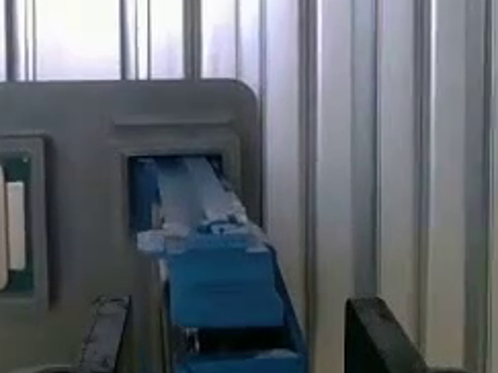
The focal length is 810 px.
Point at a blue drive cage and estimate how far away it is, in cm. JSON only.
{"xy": [236, 351], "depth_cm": 12.1}
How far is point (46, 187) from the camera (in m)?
0.26
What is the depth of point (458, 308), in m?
0.28
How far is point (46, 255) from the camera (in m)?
0.26
